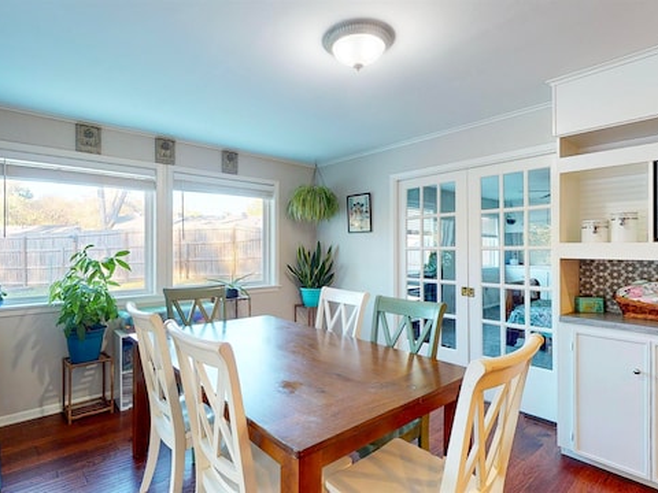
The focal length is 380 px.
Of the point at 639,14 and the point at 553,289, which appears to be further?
the point at 553,289

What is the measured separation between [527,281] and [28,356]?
12.5ft

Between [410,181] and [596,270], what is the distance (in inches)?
66.4

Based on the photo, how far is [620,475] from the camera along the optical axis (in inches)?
87.0

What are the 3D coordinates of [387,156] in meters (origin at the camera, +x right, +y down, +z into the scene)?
(0.58, -0.90, 3.87)

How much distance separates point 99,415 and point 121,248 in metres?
1.35

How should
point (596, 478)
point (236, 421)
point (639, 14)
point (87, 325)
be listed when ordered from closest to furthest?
point (236, 421), point (639, 14), point (596, 478), point (87, 325)

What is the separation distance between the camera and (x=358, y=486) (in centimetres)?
131

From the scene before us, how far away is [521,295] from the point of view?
9.91 feet

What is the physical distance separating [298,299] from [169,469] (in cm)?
247

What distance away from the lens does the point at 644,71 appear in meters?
2.10

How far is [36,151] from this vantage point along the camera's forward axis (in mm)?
2810

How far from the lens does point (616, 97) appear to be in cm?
220

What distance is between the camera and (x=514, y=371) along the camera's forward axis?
1.07m

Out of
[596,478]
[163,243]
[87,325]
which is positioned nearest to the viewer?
[596,478]

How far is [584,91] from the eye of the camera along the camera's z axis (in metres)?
2.30

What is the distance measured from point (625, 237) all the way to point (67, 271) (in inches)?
154

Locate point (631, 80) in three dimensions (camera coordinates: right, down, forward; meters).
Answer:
(1.64, -0.91, 2.14)

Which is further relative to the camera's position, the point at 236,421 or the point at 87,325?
the point at 87,325

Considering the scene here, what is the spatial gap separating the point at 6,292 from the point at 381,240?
10.4 feet

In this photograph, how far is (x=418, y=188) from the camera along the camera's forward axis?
145 inches

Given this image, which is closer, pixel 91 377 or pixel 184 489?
pixel 184 489

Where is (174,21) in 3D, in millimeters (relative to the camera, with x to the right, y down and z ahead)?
(-695, -1013, 1701)
